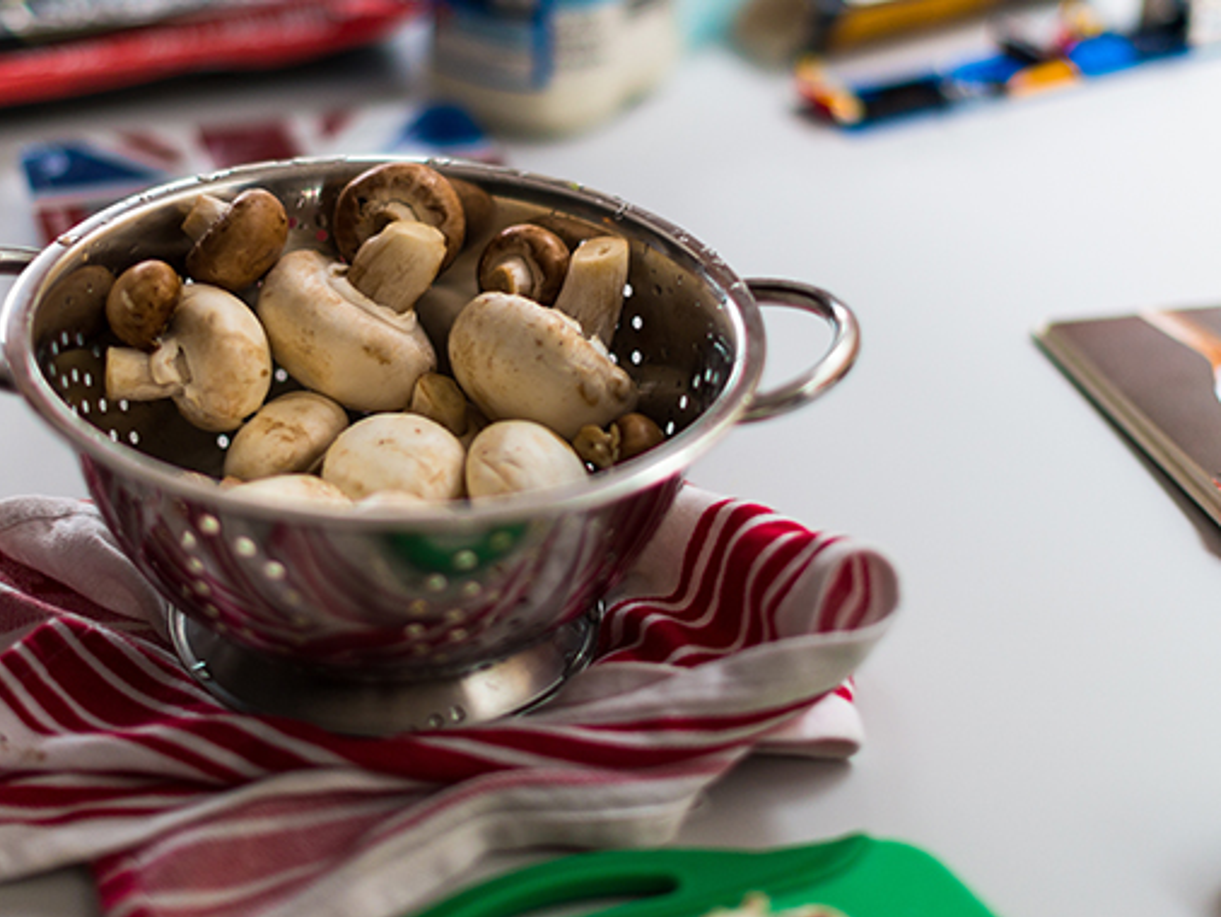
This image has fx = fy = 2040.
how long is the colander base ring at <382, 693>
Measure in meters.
0.121 meters

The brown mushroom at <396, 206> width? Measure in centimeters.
4.2 centimeters

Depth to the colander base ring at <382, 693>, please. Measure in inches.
24.6 inches

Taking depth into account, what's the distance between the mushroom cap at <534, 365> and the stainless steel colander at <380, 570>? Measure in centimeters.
10.9 centimeters

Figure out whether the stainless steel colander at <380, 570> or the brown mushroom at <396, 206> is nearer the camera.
the stainless steel colander

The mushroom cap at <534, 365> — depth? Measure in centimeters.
64.0 centimeters

